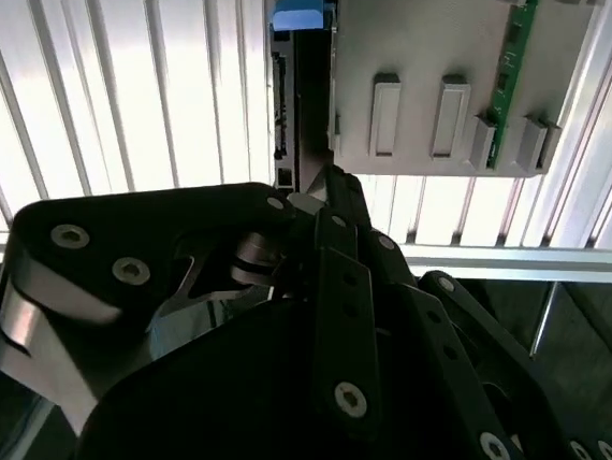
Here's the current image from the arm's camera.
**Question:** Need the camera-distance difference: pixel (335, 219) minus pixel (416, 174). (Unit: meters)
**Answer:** About -0.211m.

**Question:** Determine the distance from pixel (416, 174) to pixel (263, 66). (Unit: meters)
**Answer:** About 0.141m.

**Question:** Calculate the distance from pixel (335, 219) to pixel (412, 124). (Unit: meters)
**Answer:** About 0.213m.

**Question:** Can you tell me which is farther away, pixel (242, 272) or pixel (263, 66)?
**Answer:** Pixel (263, 66).

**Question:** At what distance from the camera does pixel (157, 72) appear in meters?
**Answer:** About 0.303m.

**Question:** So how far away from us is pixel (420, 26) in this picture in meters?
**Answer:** About 0.274m.

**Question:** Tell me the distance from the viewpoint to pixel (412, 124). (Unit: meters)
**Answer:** About 0.308m.

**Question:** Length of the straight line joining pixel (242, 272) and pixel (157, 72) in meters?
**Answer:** About 0.246m.

